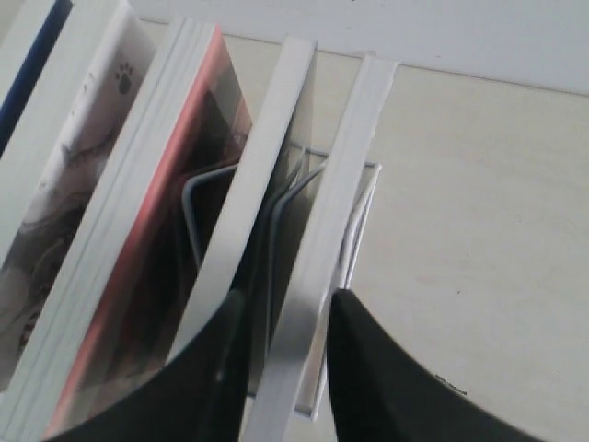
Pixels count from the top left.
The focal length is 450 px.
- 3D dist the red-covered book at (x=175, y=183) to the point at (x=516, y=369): 270mm.
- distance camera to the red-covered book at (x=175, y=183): 165mm.
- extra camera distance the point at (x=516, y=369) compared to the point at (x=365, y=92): 162mm.
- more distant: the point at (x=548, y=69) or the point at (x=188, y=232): The point at (x=548, y=69).
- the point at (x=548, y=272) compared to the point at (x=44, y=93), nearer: The point at (x=44, y=93).
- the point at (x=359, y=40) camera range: 365mm.
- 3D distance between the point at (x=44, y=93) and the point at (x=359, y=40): 267mm.
